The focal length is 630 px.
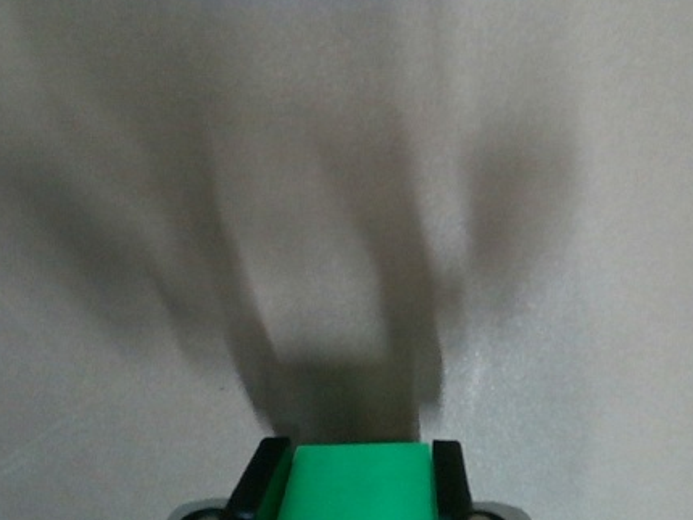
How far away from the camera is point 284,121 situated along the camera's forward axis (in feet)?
0.454

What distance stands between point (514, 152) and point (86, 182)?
3.85 inches

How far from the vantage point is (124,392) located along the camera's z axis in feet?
0.566

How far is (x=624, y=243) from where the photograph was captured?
14.5cm

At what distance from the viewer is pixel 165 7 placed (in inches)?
5.13

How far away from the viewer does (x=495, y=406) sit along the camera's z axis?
16.7 centimetres

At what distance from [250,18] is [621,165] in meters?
0.087

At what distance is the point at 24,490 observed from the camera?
7.47 inches

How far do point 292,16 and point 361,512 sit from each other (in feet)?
0.339

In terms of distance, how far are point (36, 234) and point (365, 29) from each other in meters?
0.091

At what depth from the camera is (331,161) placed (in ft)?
0.464

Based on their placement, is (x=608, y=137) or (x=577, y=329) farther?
(x=577, y=329)

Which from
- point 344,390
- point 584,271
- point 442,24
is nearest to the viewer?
point 442,24

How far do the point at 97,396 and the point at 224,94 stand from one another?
9.1cm

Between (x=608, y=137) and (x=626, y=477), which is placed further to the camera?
(x=626, y=477)

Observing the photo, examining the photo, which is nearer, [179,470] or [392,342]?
[392,342]

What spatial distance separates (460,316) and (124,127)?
0.090 meters

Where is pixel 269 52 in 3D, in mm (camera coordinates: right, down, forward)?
(-16, -43, 132)

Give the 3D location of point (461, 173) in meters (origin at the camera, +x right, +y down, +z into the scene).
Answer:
(0.026, -0.020, 0.140)

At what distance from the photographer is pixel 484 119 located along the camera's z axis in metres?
0.135

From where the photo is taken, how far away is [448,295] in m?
0.154

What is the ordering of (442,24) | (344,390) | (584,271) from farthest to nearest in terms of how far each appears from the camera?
(344,390) → (584,271) → (442,24)

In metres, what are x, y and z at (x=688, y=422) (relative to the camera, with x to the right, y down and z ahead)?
(0.095, 0.045, 0.165)
